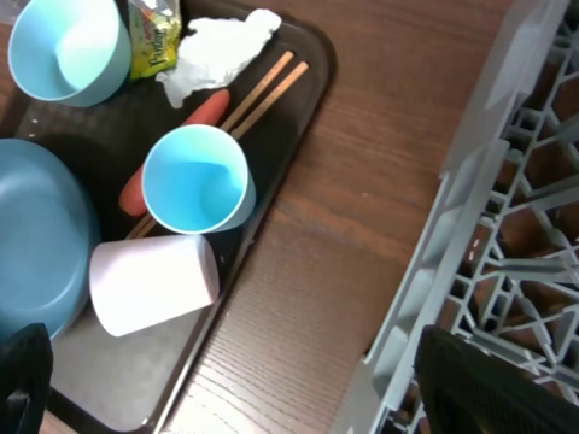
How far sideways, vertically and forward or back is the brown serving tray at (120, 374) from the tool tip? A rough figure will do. left 108 mm, then down 205 mm, then forward 187 mm
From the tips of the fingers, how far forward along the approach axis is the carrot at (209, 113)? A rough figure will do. approximately 275 mm
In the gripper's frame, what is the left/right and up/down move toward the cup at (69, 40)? left 175 mm, then up 69 mm
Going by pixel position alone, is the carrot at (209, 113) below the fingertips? no
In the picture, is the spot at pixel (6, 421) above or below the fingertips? below
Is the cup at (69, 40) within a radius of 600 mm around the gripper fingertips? yes
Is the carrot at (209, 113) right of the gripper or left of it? left
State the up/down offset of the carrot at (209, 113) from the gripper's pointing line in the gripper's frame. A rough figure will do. up 10 mm
